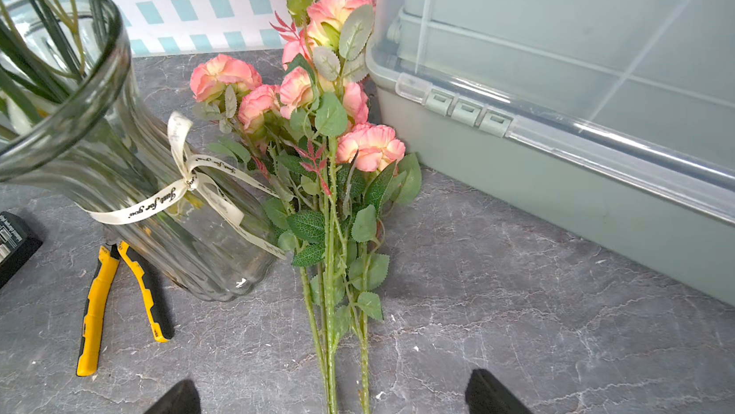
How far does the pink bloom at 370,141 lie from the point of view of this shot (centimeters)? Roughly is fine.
27 centimeters, roughly.

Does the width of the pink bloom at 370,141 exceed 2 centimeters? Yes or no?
Yes.

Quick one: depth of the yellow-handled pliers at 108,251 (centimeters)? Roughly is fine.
About 33 centimeters from the camera.

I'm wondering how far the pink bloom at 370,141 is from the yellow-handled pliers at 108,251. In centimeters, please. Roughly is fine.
It's about 30 centimeters.

